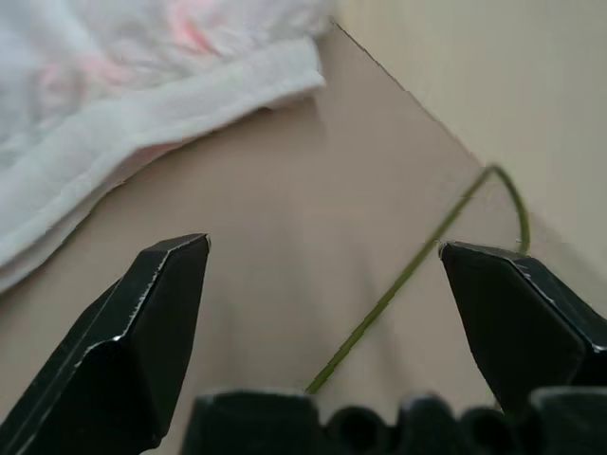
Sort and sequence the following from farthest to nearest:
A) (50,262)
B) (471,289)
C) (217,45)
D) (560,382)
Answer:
1. (217,45)
2. (50,262)
3. (471,289)
4. (560,382)

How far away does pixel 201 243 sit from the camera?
3.74 inches

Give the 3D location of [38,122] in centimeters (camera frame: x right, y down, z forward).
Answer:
(-11.2, -4.5, 15.9)

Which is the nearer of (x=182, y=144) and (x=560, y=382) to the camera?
(x=560, y=382)

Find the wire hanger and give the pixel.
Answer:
(407, 270)

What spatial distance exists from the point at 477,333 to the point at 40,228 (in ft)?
0.513

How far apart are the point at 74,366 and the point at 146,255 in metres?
0.025

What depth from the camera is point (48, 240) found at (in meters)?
0.147

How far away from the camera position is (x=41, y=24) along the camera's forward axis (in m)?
0.174

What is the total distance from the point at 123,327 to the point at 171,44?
18.1 centimetres

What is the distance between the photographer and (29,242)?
0.142 m

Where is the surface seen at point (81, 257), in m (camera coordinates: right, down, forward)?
(-0.091, 0.013, 0.155)

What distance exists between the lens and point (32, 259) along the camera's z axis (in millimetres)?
144

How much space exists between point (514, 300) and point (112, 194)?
0.162 metres

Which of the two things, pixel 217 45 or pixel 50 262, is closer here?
pixel 50 262

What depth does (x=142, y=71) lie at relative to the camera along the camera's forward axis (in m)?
0.184

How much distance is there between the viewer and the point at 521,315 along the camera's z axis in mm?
69

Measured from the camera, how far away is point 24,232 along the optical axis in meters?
0.143
